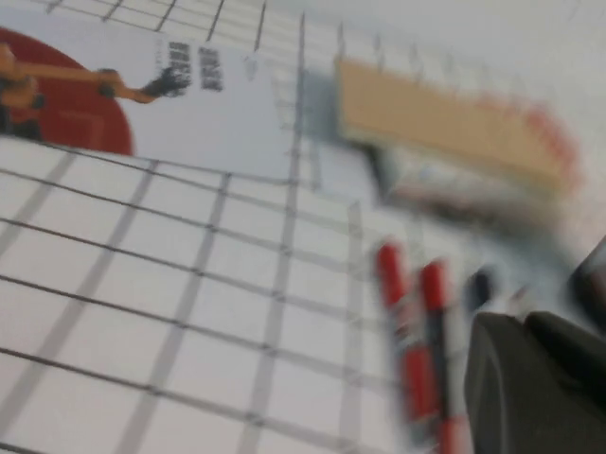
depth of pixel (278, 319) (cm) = 30.0
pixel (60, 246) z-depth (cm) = 29.5
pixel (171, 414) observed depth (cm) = 24.0
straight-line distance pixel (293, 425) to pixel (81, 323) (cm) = 10.6
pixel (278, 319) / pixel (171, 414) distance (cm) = 8.0
